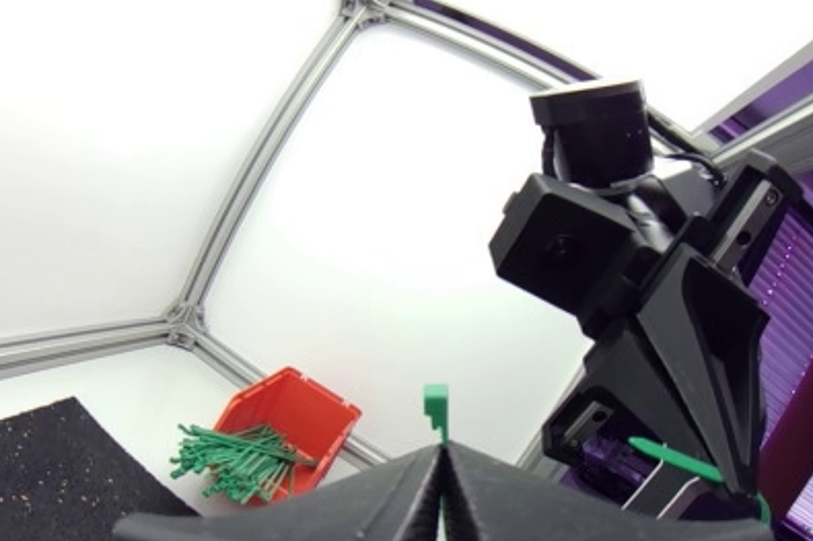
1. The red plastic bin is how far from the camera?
70.9 cm
